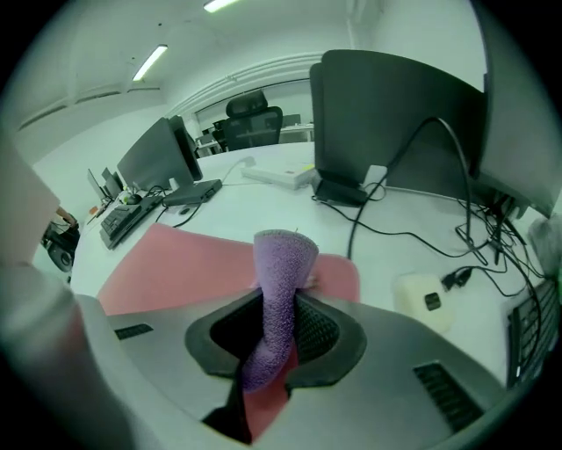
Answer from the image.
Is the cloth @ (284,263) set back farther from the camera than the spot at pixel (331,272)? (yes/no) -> no
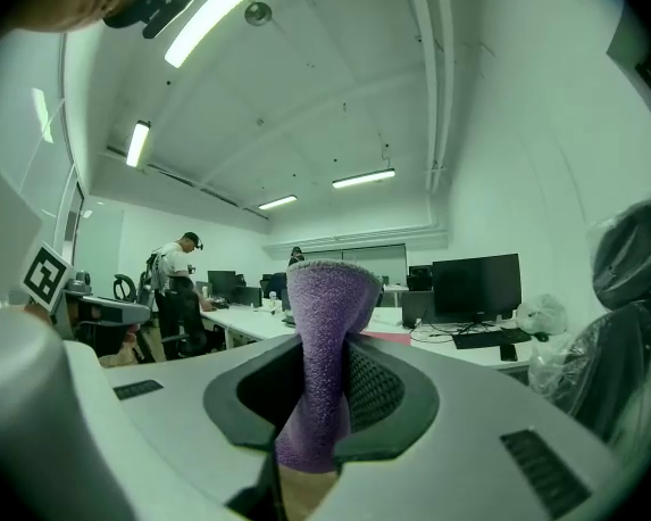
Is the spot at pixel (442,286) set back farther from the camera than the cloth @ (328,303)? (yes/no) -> yes
